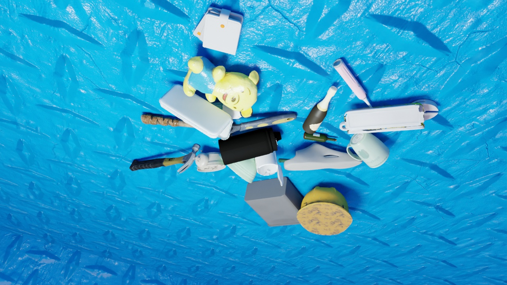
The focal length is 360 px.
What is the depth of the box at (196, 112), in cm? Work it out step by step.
Edge pixels: (164, 94), (230, 134)
True size parallel to the image plane ≈ 22.8 cm
Apparent size = √((230 − 164)² + (134 − 94)²) = 77 px
Distance from the camera = focal length × true size ÷ apparent size = 360 × 22.8 ÷ 77 = 106.6 cm
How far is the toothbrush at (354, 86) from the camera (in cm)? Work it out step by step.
Edge pixels: (335, 60), (371, 107)
True size parallel to the image plane ≈ 16.0 cm
Apparent size = √((371 − 335)² + (107 − 60)²) = 59 px
Distance from the camera = focal length × true size ÷ apparent size = 360 × 16.0 ÷ 59 = 97.6 cm
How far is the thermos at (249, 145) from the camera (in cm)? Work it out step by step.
Edge pixels: (220, 153), (281, 137)
True size parallel to the image plane ≈ 20.3 cm
Apparent size = √((281 − 220)² + (153 − 137)²) = 63 px
Distance from the camera = focal length × true size ÷ apparent size = 360 × 20.3 ÷ 63 = 116.0 cm
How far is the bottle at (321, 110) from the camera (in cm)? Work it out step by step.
Edge pixels: (335, 86), (306, 133)
True size parallel to the image plane ≈ 15.8 cm
Apparent size = √((335 − 306)² + (133 − 86)²) = 55 px
Distance from the camera = focal length × true size ÷ apparent size = 360 × 15.8 ÷ 55 = 103.4 cm
